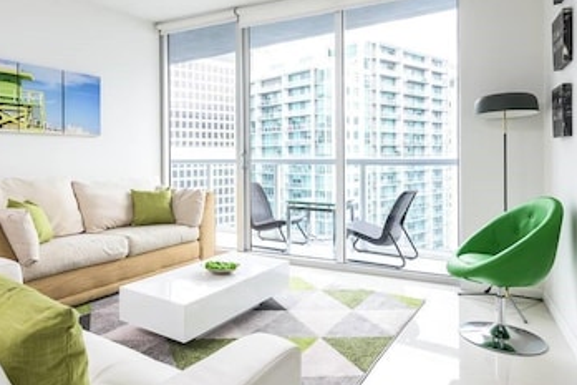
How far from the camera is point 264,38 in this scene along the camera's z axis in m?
4.74

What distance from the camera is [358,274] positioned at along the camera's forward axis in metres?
4.31

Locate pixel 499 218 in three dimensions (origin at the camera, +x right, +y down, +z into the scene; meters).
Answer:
(1.33, 0.15, 3.19)

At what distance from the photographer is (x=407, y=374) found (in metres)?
2.47

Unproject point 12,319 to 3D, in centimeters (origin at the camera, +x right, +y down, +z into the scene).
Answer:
(-57, 26, 91)

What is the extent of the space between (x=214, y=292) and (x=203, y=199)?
175 centimetres

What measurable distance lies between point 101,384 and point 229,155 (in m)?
3.94

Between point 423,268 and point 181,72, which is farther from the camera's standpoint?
point 181,72

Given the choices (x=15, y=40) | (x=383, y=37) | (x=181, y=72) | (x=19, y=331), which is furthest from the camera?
(x=181, y=72)

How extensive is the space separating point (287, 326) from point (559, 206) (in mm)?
1674

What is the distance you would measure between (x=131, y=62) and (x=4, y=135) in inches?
65.2

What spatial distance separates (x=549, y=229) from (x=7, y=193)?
12.0 feet

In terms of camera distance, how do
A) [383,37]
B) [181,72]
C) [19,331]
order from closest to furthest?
[19,331] < [383,37] < [181,72]

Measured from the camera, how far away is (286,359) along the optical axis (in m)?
1.17

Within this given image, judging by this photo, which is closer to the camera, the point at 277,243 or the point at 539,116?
the point at 539,116

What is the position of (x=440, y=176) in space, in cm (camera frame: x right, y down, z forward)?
(133, -16, 436)

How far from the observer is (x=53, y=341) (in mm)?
884

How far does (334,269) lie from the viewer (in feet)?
14.6

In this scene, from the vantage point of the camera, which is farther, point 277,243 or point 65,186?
point 277,243

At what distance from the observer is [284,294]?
11.8ft

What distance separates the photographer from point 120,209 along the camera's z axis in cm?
415

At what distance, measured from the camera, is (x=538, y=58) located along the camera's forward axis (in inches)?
142

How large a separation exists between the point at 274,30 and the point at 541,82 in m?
2.43
